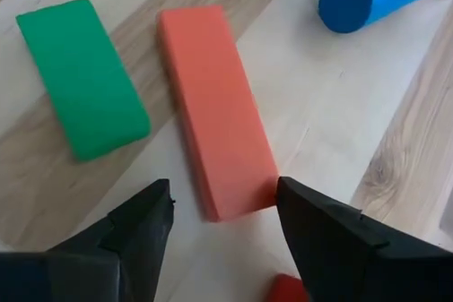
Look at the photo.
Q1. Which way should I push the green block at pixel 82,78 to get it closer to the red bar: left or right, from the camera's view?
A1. right

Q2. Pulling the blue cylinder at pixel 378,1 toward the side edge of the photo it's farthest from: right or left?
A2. left

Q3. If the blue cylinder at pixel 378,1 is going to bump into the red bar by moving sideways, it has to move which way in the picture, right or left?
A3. left

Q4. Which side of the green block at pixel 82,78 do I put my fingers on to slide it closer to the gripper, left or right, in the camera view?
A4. left

